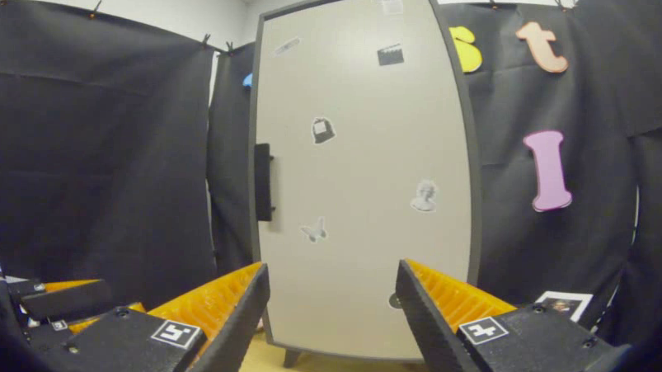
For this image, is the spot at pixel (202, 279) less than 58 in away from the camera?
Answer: Yes
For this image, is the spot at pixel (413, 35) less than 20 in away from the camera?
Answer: Yes
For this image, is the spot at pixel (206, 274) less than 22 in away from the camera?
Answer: No
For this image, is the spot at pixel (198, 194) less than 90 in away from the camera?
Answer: Yes
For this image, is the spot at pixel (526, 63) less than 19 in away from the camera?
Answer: No
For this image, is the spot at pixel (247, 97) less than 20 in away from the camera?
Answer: No
